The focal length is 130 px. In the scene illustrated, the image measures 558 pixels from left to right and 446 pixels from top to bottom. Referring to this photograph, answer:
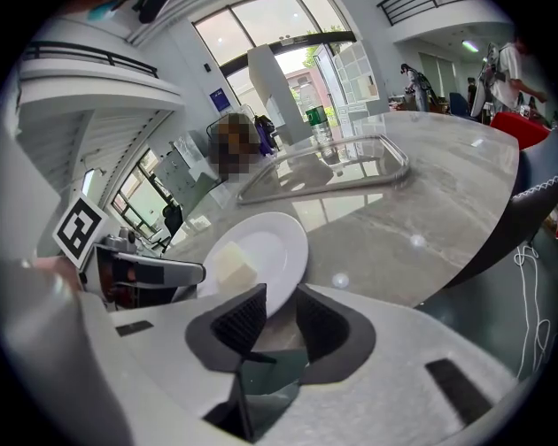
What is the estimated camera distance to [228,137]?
87.92 inches

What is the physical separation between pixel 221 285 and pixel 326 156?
0.341 metres

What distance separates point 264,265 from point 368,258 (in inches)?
4.10

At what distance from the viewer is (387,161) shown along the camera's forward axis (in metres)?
0.179

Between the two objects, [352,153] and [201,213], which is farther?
[201,213]

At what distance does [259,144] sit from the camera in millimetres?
2452

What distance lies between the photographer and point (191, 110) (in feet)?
6.615

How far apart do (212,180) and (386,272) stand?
300.9 centimetres

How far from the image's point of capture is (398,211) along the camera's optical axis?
0.118m

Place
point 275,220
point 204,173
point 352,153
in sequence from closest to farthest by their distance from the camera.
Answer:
point 275,220
point 352,153
point 204,173

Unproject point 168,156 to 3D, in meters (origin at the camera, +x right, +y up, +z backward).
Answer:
(-2.346, 1.393, -2.167)

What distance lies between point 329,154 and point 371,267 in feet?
0.972

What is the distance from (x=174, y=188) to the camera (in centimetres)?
260.0

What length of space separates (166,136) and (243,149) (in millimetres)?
1995

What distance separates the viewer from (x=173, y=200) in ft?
11.307

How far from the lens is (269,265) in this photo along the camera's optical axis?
140 millimetres

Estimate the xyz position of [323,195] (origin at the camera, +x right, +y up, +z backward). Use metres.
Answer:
(0.069, 0.043, -0.197)

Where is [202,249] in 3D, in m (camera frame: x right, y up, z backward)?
(-0.150, -0.054, -0.240)

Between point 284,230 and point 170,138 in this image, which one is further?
point 170,138

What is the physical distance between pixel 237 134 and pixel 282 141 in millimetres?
886

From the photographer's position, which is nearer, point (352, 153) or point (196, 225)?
point (352, 153)

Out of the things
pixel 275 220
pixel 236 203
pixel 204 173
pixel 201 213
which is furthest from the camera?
pixel 204 173

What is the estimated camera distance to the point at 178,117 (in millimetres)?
2035
